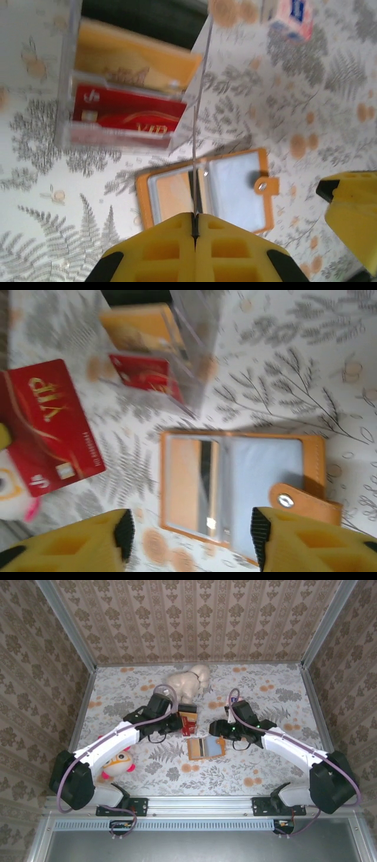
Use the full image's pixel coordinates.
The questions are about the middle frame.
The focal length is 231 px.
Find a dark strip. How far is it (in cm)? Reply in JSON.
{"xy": [205, 460], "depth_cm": 20.7}
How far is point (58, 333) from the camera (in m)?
0.392
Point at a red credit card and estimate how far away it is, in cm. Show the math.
Location: (51, 424)
Endpoints: (21, 368), (66, 485)
Apparent span = √((66 − 21)² + (485 − 368)²) = 125 px
Real span ≈ 8.2 cm
Distance from the camera = focal length × real span ÷ apparent span = 231 × 8.2 ÷ 125 = 15.2 cm
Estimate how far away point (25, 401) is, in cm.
14.6
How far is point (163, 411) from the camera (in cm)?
25.1
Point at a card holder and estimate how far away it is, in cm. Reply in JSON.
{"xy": [247, 466], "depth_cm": 18.4}
